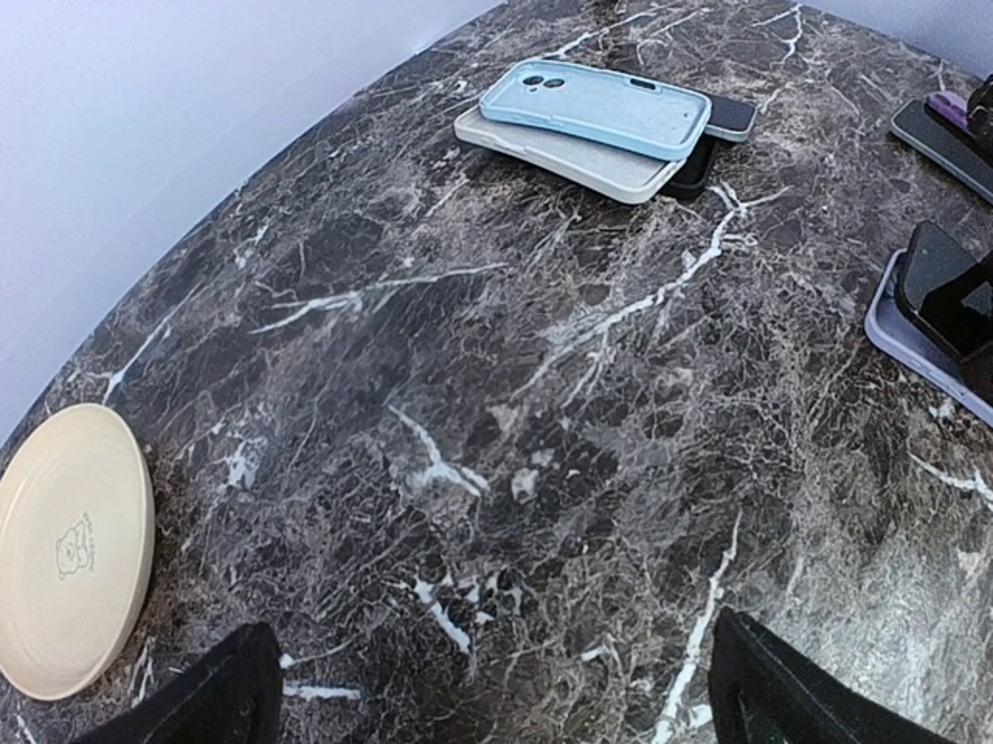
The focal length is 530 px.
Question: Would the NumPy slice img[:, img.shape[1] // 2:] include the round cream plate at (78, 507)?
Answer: No.

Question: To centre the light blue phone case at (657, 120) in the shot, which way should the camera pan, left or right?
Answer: Right.

